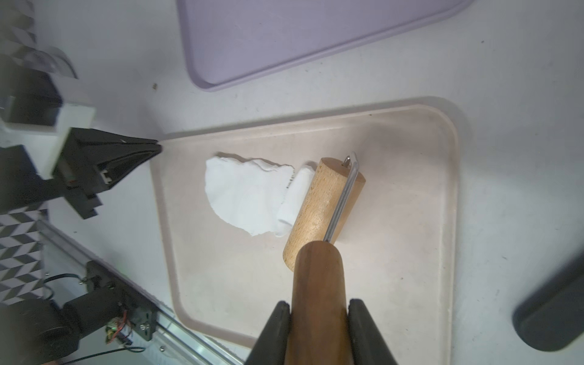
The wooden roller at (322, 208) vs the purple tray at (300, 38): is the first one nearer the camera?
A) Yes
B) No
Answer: A
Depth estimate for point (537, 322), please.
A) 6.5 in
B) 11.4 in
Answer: A
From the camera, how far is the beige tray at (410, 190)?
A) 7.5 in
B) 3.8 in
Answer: A
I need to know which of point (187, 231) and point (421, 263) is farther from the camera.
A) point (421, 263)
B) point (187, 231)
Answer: B
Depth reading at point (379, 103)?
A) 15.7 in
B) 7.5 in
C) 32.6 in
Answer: B
